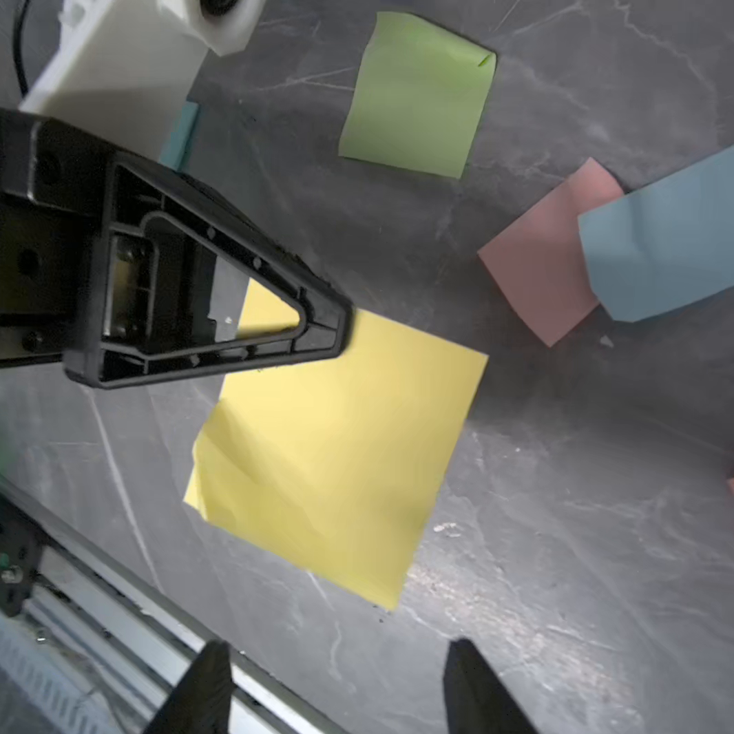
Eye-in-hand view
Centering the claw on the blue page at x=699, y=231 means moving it 16 cm right and 6 cm up.
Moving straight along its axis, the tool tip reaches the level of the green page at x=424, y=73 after 23 cm.
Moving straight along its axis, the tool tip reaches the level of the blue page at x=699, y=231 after 14 cm.
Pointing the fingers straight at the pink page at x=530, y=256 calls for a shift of 10 cm right and 5 cm up.
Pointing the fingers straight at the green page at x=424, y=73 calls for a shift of 5 cm right and 12 cm up.
